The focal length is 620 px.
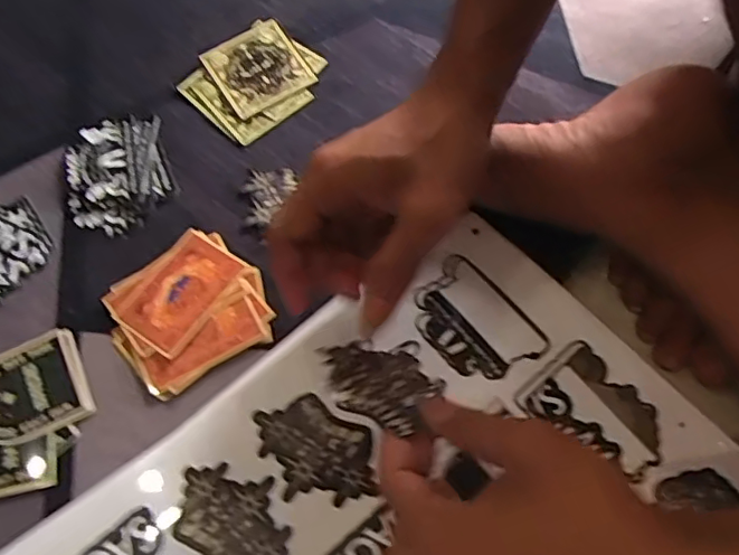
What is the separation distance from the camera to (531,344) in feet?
1.22

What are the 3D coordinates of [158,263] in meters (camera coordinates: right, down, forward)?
(-0.145, -0.010, 0.428)

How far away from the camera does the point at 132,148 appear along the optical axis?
1.504 feet

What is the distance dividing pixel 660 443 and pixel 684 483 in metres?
0.02

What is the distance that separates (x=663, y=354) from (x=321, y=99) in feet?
0.99

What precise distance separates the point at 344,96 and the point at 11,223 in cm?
25.7

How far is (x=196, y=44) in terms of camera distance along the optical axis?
1.630ft

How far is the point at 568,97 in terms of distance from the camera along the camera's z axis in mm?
468

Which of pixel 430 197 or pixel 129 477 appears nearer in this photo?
pixel 430 197

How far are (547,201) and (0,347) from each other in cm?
35.9

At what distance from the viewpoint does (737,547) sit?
0.23m

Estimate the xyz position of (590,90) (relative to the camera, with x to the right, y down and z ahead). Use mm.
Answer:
(166, -140, 468)

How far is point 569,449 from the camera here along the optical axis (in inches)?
9.89

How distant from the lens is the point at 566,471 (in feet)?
0.80

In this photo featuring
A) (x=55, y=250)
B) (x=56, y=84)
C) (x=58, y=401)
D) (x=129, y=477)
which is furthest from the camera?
(x=56, y=84)

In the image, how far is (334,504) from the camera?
33.7cm

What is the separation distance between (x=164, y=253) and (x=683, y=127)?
33.5 centimetres

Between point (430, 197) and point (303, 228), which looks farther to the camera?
point (303, 228)

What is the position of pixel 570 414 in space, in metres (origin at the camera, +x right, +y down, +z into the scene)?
(0.115, 0.078, 0.356)

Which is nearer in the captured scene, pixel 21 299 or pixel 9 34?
pixel 21 299

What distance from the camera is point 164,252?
16.99 inches

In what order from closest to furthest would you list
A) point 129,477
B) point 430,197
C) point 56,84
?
1. point 430,197
2. point 129,477
3. point 56,84

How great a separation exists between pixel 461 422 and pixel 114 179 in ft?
1.01
